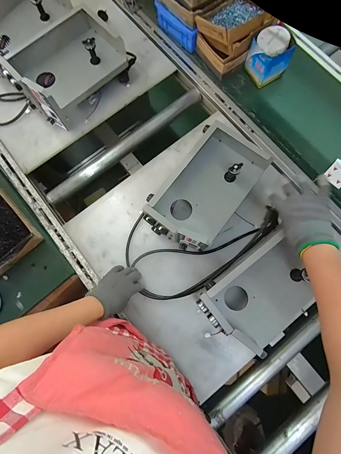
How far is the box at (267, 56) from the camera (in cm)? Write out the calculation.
Opposite edges: (245, 70), (294, 38)
Physical size ≈ 17.2 cm
Size in the image = √((294 − 245)² + (70 − 38)²) = 59 px
Focal length ≈ 240 px
Distance = focal length × physical size ÷ size in the image = 240 × 17.2 ÷ 59 = 70.0 cm
